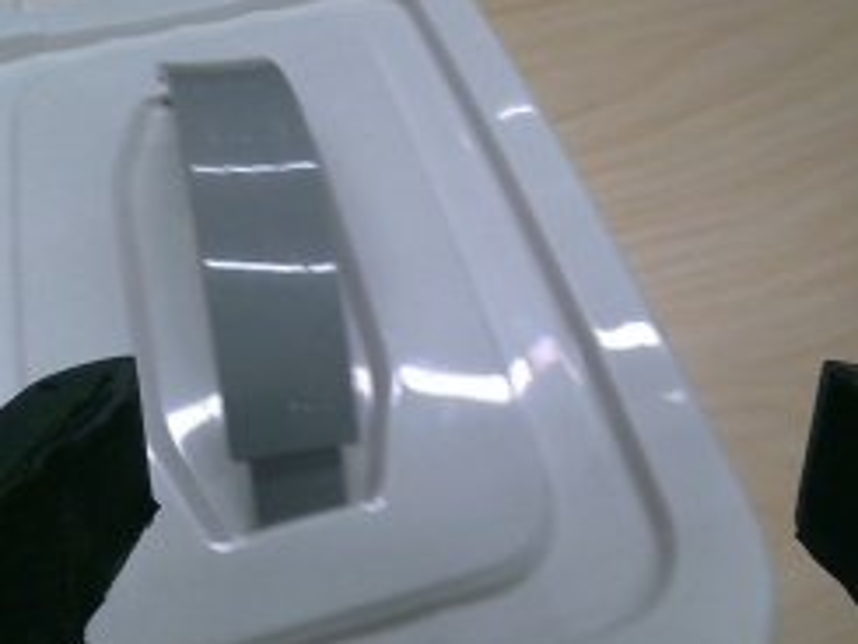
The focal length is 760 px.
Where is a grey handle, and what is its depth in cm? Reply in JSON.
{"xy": [267, 313], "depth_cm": 13.8}
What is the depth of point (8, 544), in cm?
6.4
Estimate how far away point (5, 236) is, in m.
0.185
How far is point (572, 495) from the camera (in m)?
0.151
